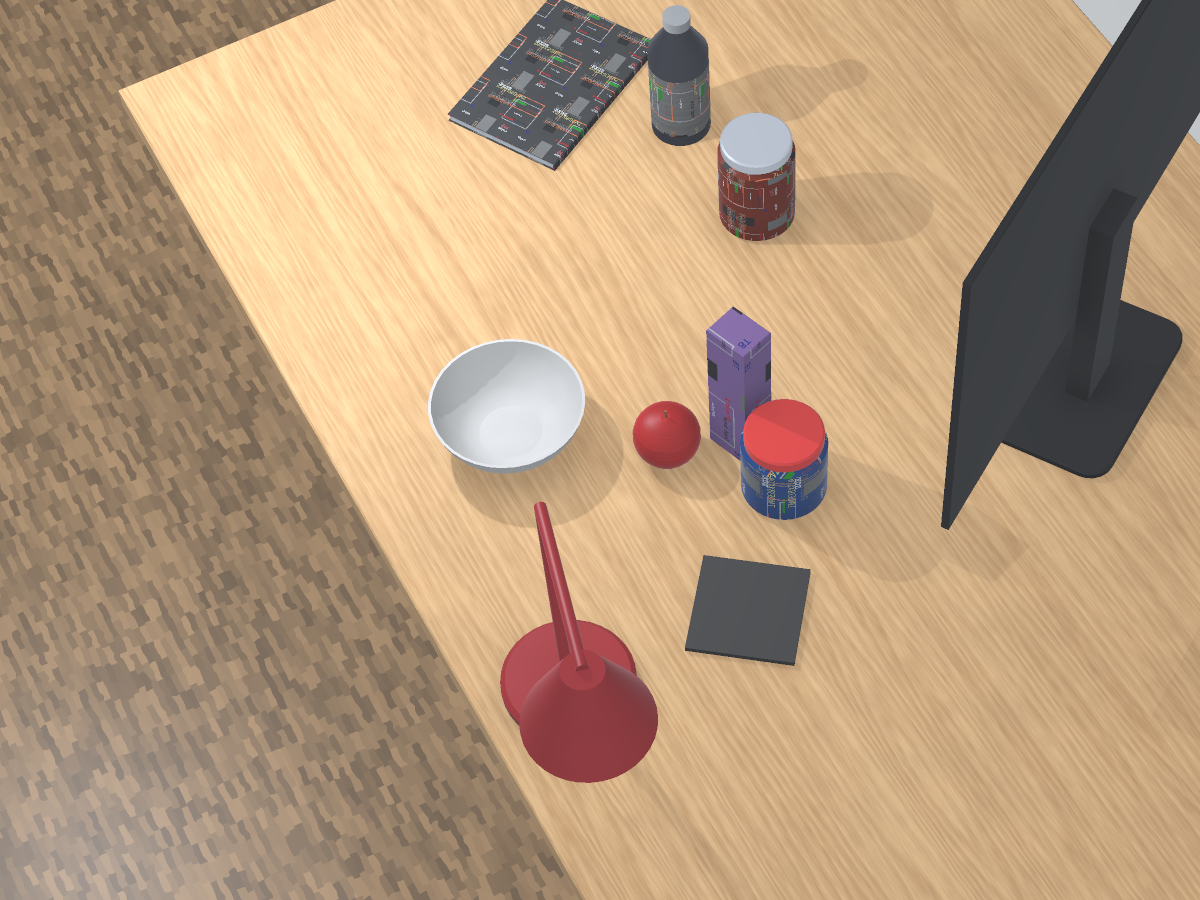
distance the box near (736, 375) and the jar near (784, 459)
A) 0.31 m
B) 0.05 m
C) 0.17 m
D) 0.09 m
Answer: D
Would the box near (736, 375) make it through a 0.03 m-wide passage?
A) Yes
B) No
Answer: B
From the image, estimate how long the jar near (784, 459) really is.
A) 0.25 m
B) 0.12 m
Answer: B
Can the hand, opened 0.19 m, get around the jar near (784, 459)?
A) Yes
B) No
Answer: A
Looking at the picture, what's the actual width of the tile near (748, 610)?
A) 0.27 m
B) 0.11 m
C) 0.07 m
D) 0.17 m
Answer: B
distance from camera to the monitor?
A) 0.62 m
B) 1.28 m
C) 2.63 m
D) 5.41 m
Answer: C
